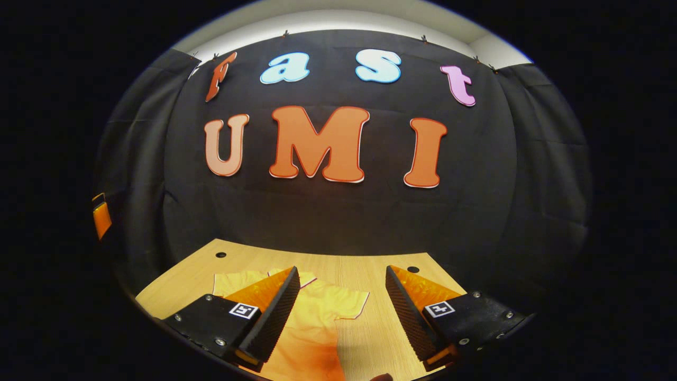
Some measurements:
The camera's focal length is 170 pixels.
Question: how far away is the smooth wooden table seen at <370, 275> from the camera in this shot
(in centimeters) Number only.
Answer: 54.5

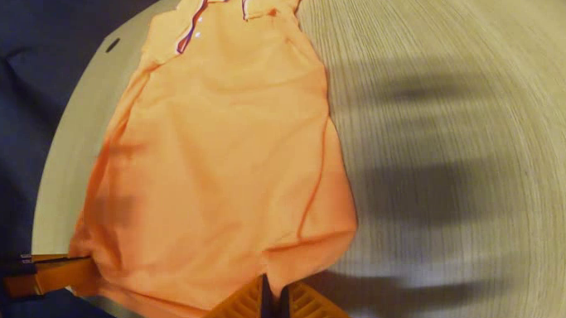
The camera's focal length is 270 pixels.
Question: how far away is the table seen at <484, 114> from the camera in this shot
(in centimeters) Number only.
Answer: 13.4

